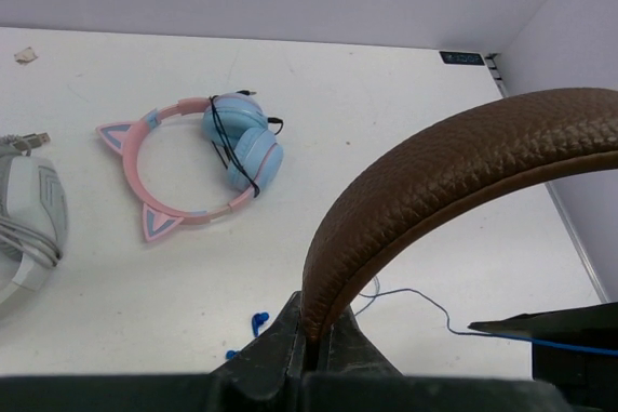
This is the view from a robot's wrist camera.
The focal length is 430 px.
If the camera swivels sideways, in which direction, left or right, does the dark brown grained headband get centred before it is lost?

right

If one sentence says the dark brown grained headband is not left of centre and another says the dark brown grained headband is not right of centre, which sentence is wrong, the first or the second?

the second

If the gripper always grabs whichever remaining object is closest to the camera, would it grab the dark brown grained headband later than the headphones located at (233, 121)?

no

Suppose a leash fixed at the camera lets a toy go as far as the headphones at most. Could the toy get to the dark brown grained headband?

yes

